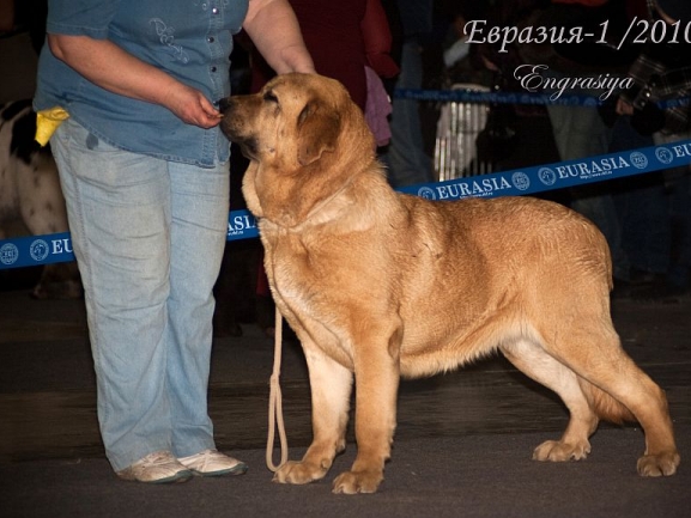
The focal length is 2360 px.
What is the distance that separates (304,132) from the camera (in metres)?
8.76

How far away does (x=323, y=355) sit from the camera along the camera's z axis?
30.9 ft

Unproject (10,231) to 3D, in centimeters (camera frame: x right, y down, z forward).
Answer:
(-289, -24, 2033)

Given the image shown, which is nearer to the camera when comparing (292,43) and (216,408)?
(292,43)

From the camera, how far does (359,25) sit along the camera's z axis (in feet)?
47.3

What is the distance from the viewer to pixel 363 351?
8.78 m

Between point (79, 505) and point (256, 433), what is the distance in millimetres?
2762

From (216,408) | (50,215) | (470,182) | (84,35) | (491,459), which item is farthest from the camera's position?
(50,215)

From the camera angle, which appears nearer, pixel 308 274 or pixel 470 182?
pixel 308 274

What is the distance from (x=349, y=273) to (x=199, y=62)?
3.29 feet

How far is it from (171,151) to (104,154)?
0.97 ft

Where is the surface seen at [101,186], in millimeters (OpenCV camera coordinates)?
(-910, -272, 8783)

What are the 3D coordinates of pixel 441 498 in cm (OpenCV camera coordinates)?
(35, 87, 854)

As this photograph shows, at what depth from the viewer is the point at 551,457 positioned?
9858 millimetres

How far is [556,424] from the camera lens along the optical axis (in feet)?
37.3

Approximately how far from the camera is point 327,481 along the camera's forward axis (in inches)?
364

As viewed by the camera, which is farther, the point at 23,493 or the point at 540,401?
the point at 540,401

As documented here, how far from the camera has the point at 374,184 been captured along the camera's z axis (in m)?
9.18

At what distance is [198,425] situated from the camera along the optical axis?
374 inches

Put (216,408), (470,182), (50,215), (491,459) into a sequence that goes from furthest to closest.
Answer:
(50,215)
(470,182)
(216,408)
(491,459)

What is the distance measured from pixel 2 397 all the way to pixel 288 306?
4.16 meters

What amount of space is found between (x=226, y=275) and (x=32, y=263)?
1635 millimetres

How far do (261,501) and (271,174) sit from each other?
1.30 meters
